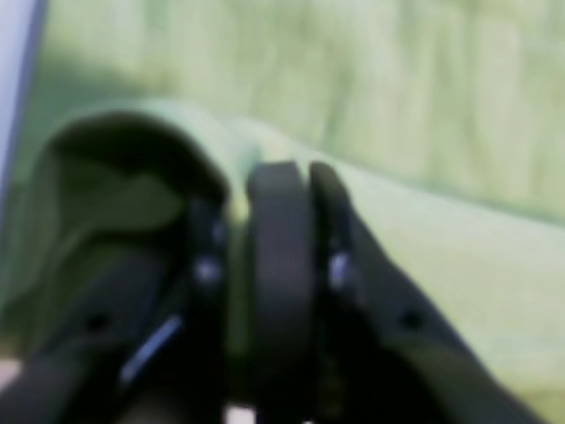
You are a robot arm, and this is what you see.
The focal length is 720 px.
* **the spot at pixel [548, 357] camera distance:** 182 mm.
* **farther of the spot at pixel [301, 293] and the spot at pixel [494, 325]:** The spot at pixel [494, 325].
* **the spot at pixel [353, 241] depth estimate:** 101 mm.
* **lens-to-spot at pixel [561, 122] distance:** 198 mm.
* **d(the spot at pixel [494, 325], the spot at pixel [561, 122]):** 60 mm.
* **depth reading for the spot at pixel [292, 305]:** 96 mm.
